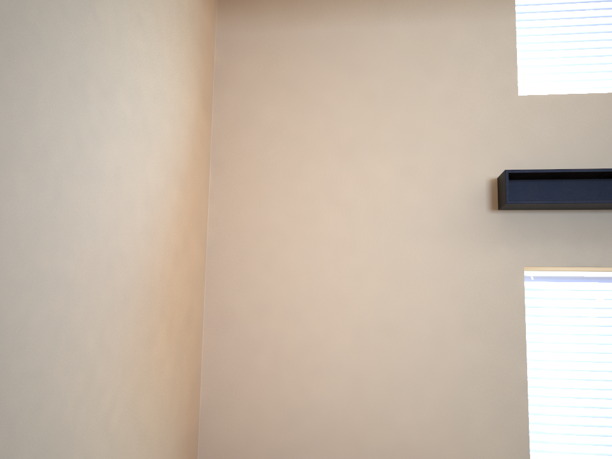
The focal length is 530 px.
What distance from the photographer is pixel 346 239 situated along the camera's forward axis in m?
3.54

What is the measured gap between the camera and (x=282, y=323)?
3.52 meters

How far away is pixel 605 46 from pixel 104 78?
137 inches

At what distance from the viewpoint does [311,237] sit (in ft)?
11.7

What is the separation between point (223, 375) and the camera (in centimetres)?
352

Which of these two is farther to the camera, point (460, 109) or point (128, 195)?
point (460, 109)

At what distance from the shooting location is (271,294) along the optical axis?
3.55 m

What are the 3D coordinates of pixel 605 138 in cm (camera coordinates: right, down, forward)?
(193, -67, 341)

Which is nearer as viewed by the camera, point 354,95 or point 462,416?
point 462,416

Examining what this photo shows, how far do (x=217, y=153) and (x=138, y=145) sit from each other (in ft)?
3.85

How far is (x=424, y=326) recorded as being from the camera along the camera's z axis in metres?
3.40

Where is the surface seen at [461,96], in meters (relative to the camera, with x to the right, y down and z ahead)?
(1.04, -0.99, 3.57)

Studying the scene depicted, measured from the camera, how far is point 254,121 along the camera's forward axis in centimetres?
372

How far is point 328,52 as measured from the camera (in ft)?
12.2

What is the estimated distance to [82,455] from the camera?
2.08 meters

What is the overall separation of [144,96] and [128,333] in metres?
1.17

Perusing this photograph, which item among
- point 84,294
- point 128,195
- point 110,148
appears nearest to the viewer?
point 84,294

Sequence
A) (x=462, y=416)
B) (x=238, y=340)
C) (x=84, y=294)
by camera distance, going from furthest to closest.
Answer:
(x=238, y=340), (x=462, y=416), (x=84, y=294)

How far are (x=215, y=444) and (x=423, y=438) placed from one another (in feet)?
4.40

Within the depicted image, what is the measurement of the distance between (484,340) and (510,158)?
120cm

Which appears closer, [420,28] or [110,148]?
[110,148]

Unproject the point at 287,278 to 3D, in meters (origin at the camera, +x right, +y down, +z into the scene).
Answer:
(-0.13, 0.23, 3.55)

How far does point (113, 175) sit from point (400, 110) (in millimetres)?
2053
